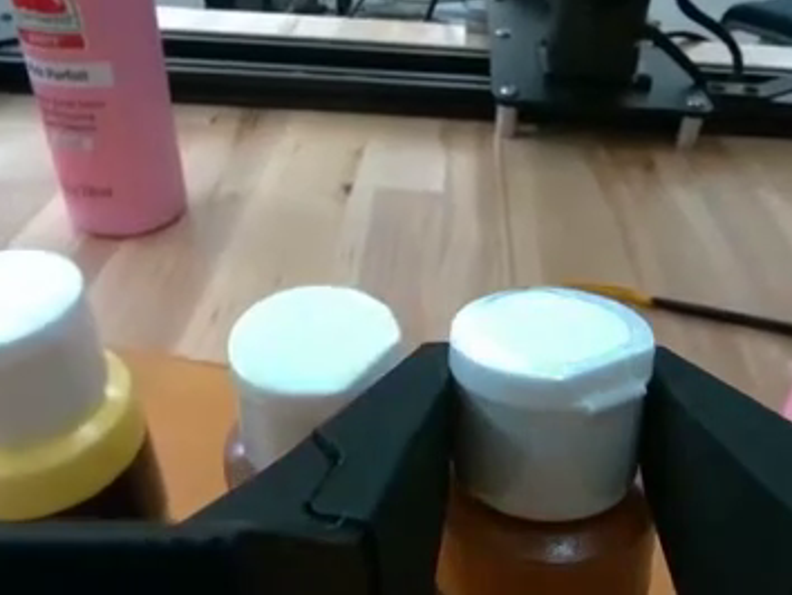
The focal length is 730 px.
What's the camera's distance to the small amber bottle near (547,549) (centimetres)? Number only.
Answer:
8.8
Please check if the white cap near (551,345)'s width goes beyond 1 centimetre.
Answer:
yes
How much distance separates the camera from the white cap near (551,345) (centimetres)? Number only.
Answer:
8.9
